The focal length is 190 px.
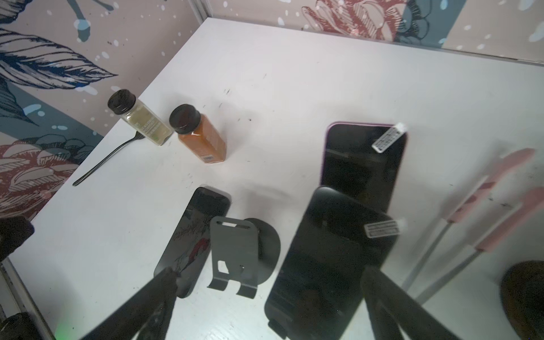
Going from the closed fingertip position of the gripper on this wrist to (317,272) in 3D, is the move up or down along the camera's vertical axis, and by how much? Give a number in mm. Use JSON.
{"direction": "down", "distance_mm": 39}

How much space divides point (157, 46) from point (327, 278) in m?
0.67

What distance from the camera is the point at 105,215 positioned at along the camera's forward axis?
0.36 metres

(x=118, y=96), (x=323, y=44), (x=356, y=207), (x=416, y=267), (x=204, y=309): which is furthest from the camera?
(x=323, y=44)

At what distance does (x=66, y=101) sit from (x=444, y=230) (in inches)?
29.04

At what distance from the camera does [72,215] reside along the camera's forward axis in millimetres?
381

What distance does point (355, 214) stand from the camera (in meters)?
0.16

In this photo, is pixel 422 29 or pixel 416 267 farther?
pixel 422 29

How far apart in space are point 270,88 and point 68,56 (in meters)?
0.44

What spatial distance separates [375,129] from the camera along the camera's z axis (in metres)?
0.17

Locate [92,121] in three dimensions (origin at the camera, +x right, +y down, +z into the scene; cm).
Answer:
(-45.0, -10.7, 48.1)

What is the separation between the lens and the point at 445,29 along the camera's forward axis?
0.36 meters

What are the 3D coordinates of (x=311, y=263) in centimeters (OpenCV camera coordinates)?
(3.7, 8.3, 17.4)

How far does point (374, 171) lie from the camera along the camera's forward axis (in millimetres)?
186

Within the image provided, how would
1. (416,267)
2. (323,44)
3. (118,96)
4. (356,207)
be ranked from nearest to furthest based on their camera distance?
(356,207), (416,267), (118,96), (323,44)

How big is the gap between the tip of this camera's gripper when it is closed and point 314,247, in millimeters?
90

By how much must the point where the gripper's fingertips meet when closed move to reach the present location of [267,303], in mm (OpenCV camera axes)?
(-3, 81, 102)

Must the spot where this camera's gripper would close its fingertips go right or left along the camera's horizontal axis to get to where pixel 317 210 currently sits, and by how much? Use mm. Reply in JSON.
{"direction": "right", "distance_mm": 42}

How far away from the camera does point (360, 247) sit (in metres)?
0.16

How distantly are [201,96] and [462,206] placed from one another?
489 mm

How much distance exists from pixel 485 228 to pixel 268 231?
0.27 metres

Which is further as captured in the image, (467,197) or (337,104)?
(337,104)

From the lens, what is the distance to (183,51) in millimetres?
531

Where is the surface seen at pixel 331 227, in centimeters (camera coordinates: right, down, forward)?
(5.3, 4.9, 16.6)

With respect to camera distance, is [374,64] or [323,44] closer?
[374,64]

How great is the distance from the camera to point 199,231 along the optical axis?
305mm

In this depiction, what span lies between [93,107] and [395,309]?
66.0 centimetres
